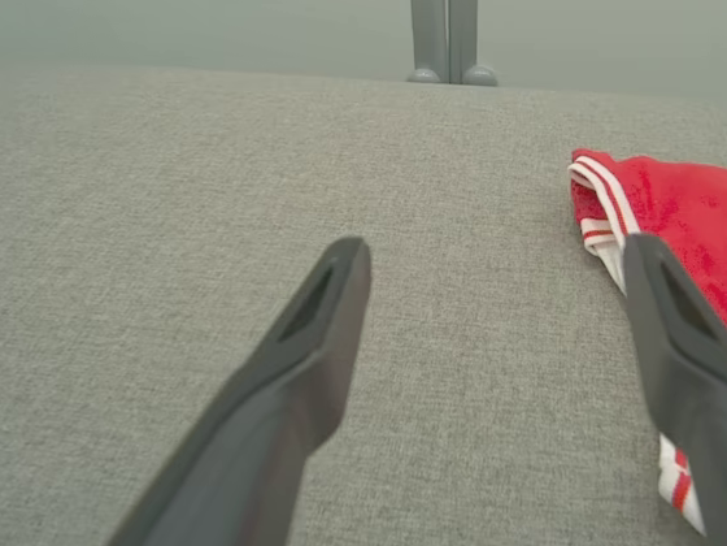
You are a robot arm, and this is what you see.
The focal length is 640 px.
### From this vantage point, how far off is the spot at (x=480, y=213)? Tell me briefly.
Roughly 0.273 meters.

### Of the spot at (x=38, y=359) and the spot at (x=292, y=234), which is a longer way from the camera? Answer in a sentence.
The spot at (x=292, y=234) is further away.

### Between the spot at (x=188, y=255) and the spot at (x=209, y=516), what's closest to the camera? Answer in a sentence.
The spot at (x=209, y=516) is nearer the lens.

